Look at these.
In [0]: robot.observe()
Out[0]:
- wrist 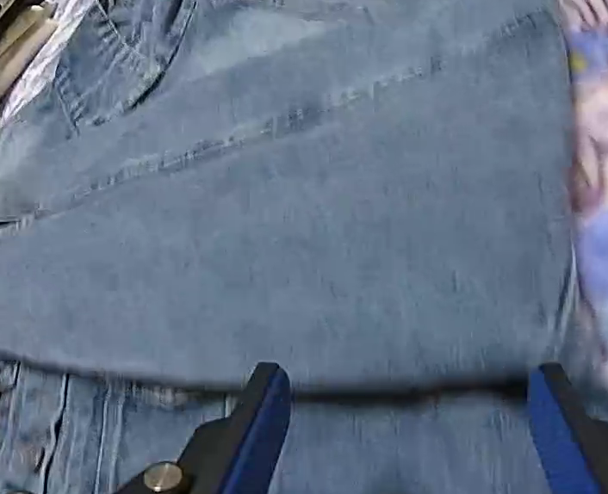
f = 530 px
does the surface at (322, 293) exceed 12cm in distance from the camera yep
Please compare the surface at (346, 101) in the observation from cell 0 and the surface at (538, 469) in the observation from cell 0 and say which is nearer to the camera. the surface at (538, 469) in the observation from cell 0
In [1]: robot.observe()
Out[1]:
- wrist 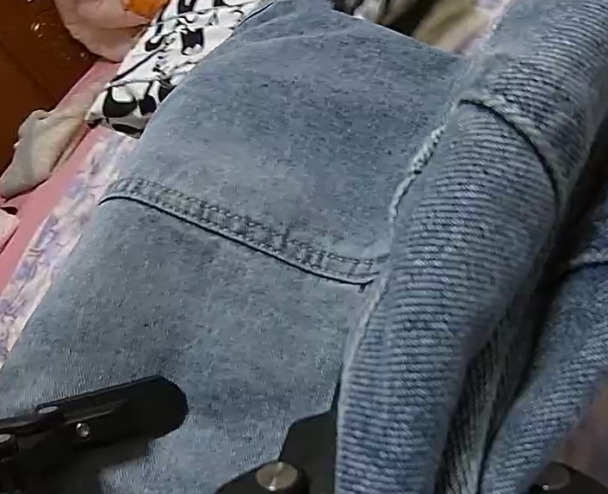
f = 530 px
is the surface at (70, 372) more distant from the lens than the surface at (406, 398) yep
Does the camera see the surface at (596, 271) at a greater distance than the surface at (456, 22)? nope
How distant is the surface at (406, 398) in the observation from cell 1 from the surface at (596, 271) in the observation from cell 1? 4.1cm
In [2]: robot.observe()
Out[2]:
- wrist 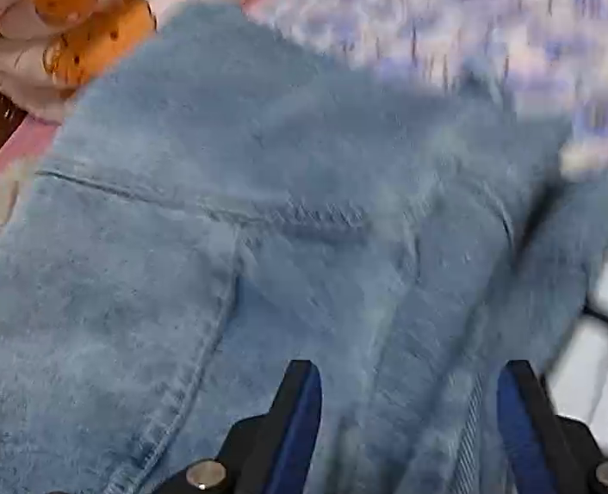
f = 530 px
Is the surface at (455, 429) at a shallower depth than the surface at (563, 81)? yep
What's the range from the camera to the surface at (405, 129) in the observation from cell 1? 19.4cm
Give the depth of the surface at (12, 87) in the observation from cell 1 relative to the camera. 124.4cm
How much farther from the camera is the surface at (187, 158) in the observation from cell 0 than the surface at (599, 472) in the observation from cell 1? 11.2cm
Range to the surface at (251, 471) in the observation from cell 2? 8.2cm
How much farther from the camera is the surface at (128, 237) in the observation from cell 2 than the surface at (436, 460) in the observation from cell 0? 6.8cm
